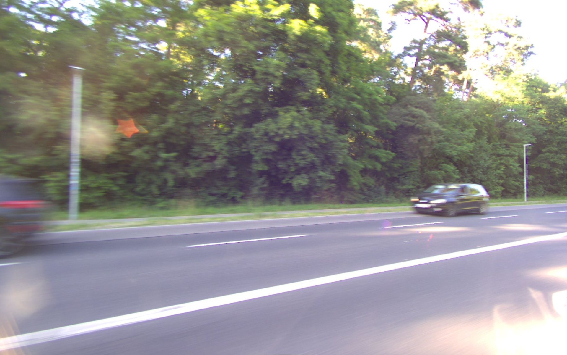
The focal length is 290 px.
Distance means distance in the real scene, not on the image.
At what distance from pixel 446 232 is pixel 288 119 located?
27.3 ft

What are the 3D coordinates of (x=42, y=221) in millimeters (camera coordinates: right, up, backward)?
(-4462, -735, -5328)

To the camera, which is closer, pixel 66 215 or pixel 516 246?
pixel 66 215

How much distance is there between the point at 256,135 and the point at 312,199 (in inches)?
254

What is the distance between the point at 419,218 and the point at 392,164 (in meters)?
12.1

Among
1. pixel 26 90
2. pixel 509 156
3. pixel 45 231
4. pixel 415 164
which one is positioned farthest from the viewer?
pixel 509 156

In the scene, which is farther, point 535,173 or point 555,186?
point 555,186

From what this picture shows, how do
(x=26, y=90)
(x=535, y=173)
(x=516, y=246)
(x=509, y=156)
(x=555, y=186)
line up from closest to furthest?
(x=516, y=246) < (x=26, y=90) < (x=509, y=156) < (x=535, y=173) < (x=555, y=186)

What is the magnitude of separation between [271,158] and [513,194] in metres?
32.8

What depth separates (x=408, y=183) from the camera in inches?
938

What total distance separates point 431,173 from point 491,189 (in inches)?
362

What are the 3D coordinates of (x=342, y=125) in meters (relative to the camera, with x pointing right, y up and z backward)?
(4.39, 3.97, -22.39)

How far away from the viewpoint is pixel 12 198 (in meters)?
5.25

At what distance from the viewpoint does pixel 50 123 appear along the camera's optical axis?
38.9 ft

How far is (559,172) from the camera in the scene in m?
38.2

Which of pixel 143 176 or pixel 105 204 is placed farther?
pixel 143 176

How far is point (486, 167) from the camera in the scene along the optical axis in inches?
1200

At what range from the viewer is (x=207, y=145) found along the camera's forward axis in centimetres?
1603

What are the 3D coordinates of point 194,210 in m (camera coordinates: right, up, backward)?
(-4.30, -1.41, -13.78)

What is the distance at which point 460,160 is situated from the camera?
28777mm

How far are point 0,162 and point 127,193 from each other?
456cm

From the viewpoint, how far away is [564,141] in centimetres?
3209

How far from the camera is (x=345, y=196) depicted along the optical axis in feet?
66.3
